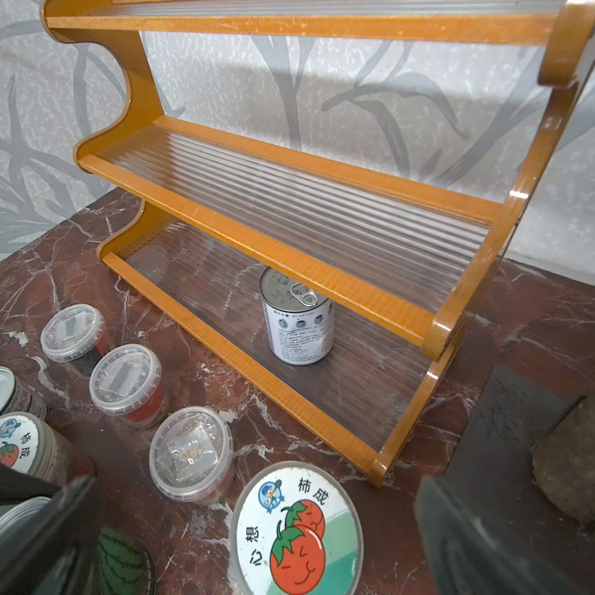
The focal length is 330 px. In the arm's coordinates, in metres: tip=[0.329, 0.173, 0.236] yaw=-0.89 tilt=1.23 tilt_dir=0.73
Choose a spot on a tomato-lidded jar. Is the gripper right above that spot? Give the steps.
Tomato-lidded jar: at (299, 531)
Where the gripper would land: (297, 569)
Error right in the image: about 0.003 m
Error up in the image: about 0.018 m
Image right, in the arm's axes = (cos(yaw), sin(yaw)) = (cos(-0.89), sin(-0.89)) = (0.629, -0.777)
Image up, in the arm's axes = (-sin(yaw), cos(yaw)) = (0.777, 0.629)
Move = error right * image right + error up * image up = 0.003 * (0.629, -0.777) + 0.018 * (0.777, 0.629) = (0.016, 0.009) m
New position = tip + move = (0.329, 0.173) + (0.016, 0.009) = (0.345, 0.182) m
Length of the move = sqrt(0.016^2 + 0.009^2) = 0.018 m
Lined up (within 0.02 m)? 0.018 < 0.02, so yes
